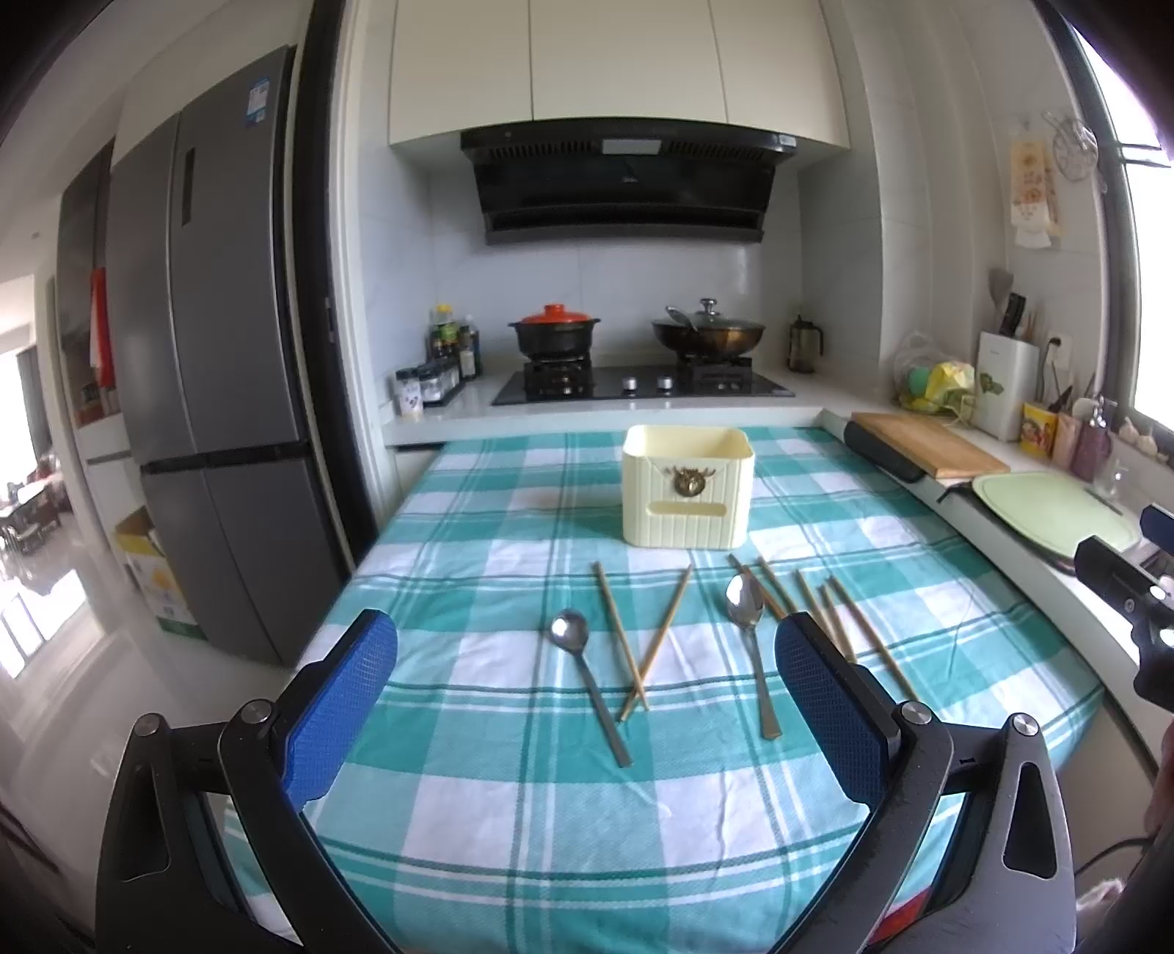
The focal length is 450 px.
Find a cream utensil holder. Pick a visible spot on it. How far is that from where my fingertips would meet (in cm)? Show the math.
Where the fingertips would meet: at (582, 604), depth: about 13.1 cm
Cream utensil holder: at (687, 478), depth: about 52.5 cm
Forward = object depth - fingertip depth = 52.5 - 13.1 = 39.4 cm
Right of the fingertips: about 12.3 cm
Down from the fingertips: about -4.3 cm
Total distance = sqrt(forward^2 + right^2 + down^2) = sqrt(39.4^2 + 12.3^2 + (-4.3)^2) = 41.5 cm
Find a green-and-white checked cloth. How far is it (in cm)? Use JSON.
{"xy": [483, 820], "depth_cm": 25.0}
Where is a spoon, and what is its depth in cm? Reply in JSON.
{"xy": [569, 627], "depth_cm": 42.2}
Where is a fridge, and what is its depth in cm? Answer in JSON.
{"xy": [218, 359], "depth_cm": 82.4}
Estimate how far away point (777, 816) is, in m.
0.23
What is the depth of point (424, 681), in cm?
37.8
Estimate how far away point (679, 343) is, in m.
1.13
